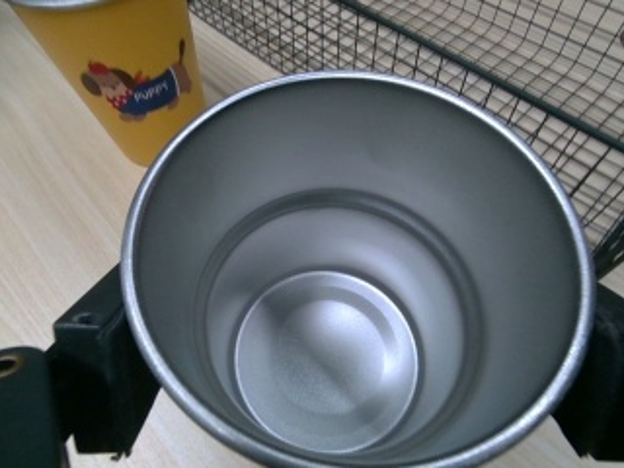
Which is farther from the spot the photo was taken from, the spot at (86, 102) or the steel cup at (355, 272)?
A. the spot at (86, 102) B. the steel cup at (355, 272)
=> A. the spot at (86, 102)
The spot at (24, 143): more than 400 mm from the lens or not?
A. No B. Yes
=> A. No
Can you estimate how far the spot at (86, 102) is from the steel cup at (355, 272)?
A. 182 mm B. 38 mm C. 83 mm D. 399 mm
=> A. 182 mm
